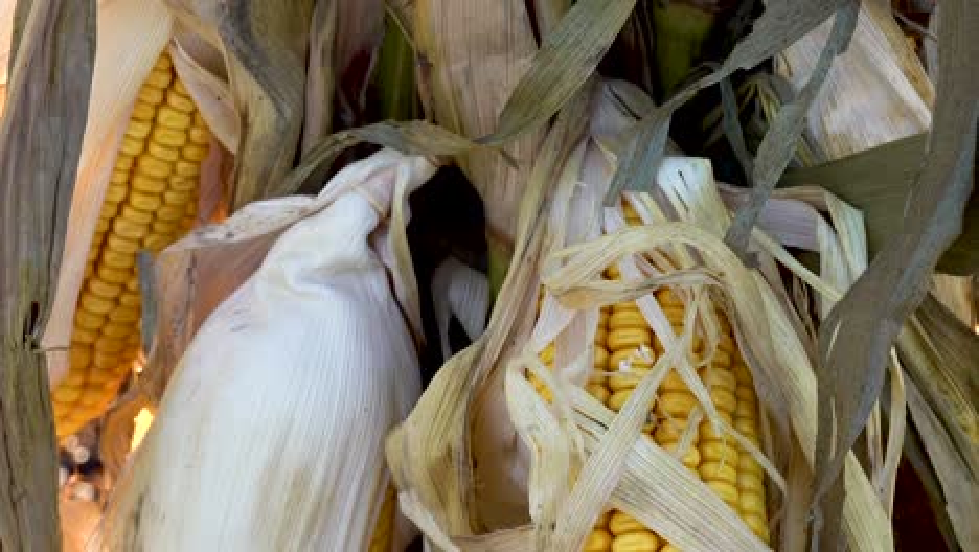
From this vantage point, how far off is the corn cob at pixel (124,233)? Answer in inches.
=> 30.9
